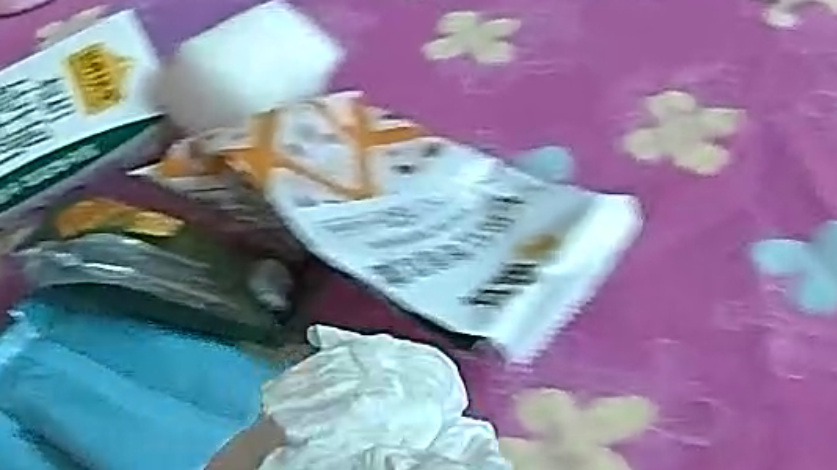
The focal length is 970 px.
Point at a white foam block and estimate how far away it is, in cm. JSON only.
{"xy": [256, 63], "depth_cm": 30.5}
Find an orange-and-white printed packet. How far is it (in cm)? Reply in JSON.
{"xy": [436, 212], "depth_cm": 28.3}
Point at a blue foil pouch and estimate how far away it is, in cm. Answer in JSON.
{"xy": [107, 415], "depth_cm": 24.2}
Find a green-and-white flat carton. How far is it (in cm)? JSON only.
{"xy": [13, 149], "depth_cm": 32.1}
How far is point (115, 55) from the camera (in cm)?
32.7
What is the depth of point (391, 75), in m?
0.353
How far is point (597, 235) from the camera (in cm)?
25.9
